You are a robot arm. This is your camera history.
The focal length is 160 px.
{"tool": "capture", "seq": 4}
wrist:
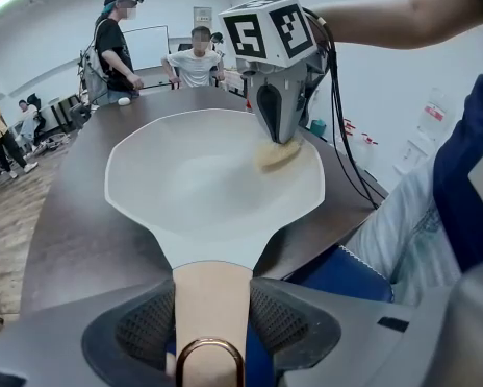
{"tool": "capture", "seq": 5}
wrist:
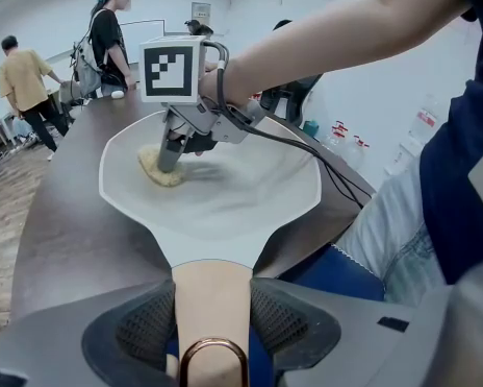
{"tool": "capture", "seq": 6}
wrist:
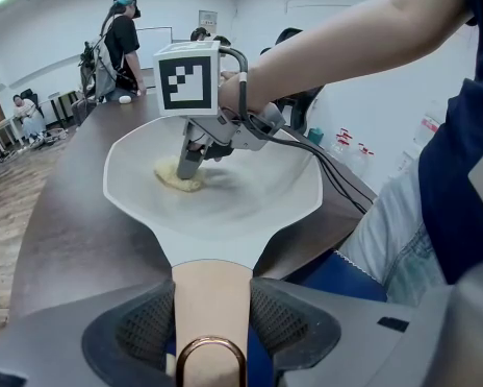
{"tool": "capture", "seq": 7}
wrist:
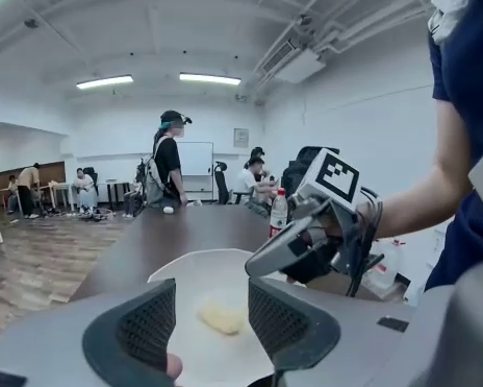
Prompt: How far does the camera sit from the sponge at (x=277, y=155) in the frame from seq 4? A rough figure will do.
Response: 265 mm.

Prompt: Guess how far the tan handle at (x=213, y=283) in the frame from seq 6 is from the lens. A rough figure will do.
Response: 84 mm.

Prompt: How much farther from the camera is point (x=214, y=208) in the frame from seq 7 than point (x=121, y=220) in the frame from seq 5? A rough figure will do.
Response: 1020 mm.

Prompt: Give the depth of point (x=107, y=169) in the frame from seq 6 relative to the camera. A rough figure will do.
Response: 154 mm.

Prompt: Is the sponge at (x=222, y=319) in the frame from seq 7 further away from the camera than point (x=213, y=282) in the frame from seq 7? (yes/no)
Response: No.

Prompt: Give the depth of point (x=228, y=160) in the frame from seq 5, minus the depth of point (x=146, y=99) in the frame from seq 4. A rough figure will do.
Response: -417 mm.

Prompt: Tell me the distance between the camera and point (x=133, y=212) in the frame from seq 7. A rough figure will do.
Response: 3165 mm.

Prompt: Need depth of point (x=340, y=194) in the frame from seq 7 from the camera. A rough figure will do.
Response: 176 mm.

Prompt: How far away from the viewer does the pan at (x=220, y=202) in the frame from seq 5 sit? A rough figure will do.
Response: 256 mm.

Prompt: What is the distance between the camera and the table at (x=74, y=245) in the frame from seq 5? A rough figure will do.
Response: 153 mm.

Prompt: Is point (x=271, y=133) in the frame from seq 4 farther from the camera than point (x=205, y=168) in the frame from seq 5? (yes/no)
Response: No.

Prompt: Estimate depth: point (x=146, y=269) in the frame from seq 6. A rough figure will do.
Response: 172 mm.

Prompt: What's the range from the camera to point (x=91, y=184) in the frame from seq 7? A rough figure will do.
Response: 3146 mm.

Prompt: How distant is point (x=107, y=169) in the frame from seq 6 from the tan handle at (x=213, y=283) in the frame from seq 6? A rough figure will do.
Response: 189 mm.

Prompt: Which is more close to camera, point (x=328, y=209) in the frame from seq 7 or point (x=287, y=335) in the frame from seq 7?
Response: Point (x=287, y=335) in the frame from seq 7.

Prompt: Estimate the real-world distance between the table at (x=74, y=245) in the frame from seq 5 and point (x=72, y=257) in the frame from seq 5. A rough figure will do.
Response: 20 mm.

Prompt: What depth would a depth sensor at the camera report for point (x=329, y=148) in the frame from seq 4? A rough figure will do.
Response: 501 mm.

